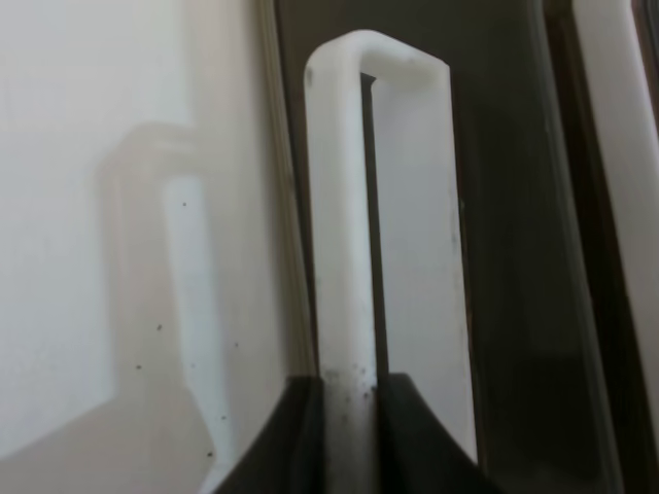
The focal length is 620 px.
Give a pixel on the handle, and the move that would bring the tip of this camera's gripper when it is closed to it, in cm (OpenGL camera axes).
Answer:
[340, 206], offset (-0.2, 3.9, 1.1)

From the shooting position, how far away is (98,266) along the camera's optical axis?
138mm

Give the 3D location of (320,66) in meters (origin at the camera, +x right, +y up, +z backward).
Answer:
(-0.001, 0.034, -0.114)

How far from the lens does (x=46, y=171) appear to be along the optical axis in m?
0.132

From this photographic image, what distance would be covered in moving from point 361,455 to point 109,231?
0.077m

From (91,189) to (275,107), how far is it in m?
0.063

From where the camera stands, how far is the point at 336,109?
0.111 meters

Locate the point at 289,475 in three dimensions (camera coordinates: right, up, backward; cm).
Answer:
(-0.5, -3.0, -8.3)

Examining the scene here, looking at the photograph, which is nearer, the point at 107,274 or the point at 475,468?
the point at 475,468

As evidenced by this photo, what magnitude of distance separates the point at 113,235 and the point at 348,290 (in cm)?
6.4

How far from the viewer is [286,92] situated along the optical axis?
18.0 centimetres

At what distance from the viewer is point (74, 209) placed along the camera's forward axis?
0.444 feet

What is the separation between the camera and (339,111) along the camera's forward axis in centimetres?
11.1

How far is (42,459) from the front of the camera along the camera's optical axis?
12.4 centimetres

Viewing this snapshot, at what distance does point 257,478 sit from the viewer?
0.082 meters

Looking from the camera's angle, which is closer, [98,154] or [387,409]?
[387,409]

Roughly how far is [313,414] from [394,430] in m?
0.014
